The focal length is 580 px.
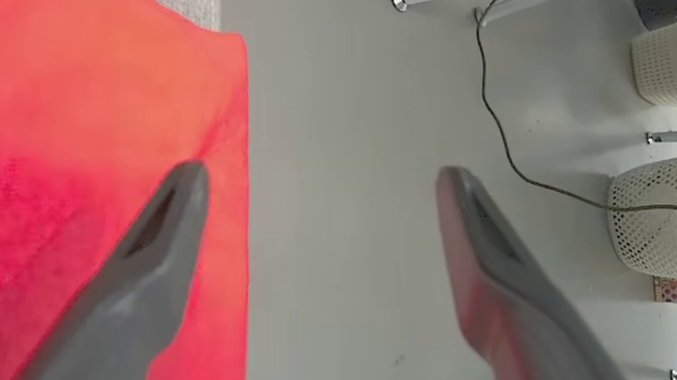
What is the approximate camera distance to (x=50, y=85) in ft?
0.495

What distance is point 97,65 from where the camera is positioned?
0.161 metres

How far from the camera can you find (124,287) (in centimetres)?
7.8

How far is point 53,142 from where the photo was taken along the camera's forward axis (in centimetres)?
15.2

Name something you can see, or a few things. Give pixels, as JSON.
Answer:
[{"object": "pale floor", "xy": [325, 1]}]

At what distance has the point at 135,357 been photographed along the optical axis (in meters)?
0.079
